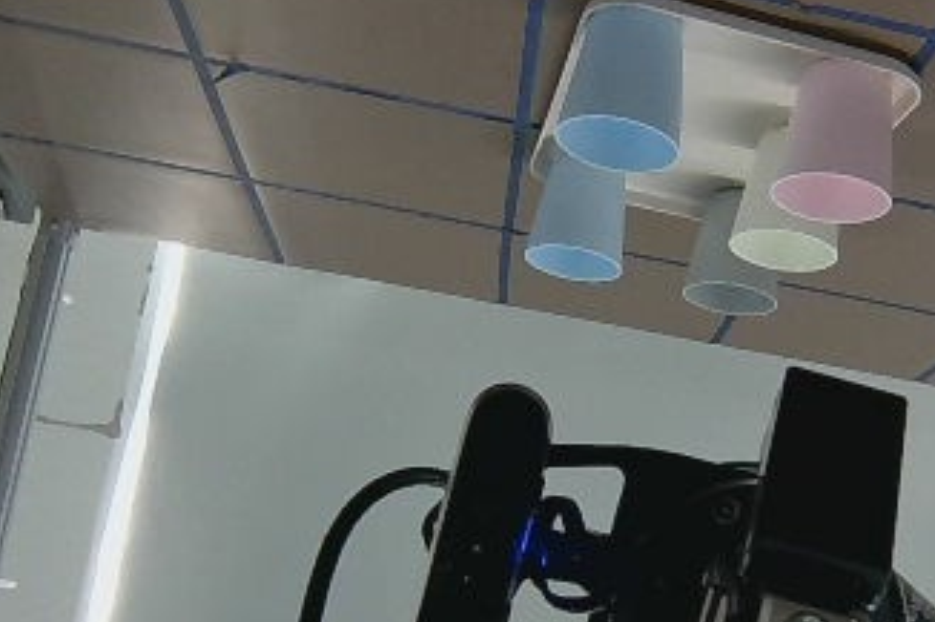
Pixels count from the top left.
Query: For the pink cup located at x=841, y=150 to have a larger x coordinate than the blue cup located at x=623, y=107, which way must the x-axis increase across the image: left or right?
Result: Right.
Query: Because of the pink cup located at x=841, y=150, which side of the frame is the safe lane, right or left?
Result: Left.
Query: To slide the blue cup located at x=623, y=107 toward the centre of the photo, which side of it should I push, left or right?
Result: Right.
